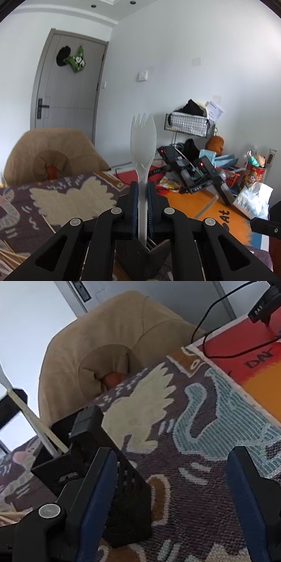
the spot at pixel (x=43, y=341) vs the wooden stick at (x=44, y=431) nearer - The wooden stick at (x=44, y=431)
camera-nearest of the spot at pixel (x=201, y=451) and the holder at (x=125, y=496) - The holder at (x=125, y=496)
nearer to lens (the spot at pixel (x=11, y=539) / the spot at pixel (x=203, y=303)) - The spot at pixel (x=11, y=539)
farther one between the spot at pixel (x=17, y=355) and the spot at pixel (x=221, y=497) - The spot at pixel (x=17, y=355)
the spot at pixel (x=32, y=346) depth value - 175.4 centimetres
